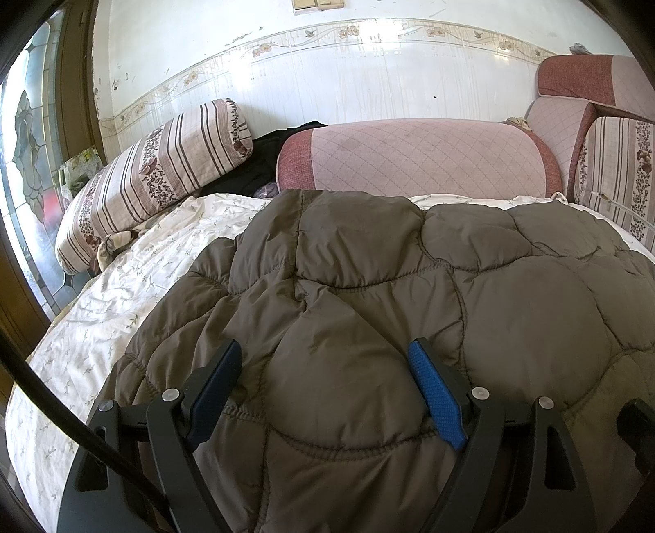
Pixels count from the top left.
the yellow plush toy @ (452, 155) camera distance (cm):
yellow plush toy not found
pixel of the striped flowered pillow:
(156, 172)
point-to-point distance the spot at pixel (181, 299)–the black garment @ (266, 156) (cm):
56
the spot at pixel (295, 463) range from camera (cm):
7
est. distance the spot at pixel (354, 94) to the long pink bolster @ (409, 160) (cm):
37
3D distance between the spot at pixel (239, 111) and the large brown quilted jacket @ (369, 287) (cm):
64
